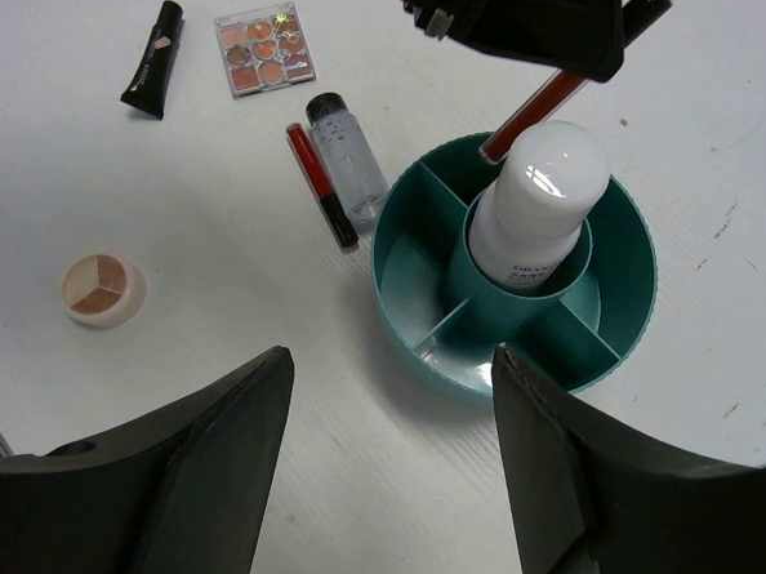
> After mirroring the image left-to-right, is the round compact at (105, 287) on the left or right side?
right
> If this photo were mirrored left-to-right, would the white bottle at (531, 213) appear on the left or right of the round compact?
left
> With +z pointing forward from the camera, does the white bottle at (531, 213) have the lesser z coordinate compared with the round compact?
yes
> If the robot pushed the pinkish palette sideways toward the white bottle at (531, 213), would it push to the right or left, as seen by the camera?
right
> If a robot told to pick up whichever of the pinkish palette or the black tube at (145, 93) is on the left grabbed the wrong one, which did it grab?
the pinkish palette
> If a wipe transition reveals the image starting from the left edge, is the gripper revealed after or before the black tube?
after
